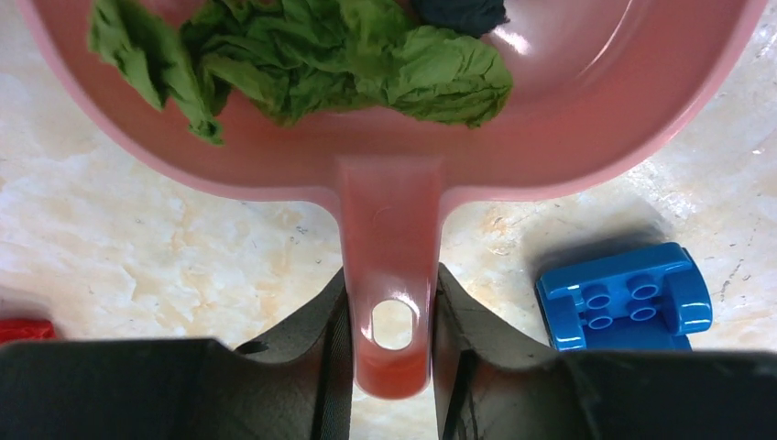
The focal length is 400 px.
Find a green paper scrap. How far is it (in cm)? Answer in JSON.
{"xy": [335, 55], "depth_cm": 9.2}
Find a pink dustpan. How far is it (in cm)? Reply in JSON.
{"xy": [618, 63], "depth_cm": 10.0}
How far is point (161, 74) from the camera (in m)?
0.079
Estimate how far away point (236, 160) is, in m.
0.100
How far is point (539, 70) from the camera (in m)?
0.107
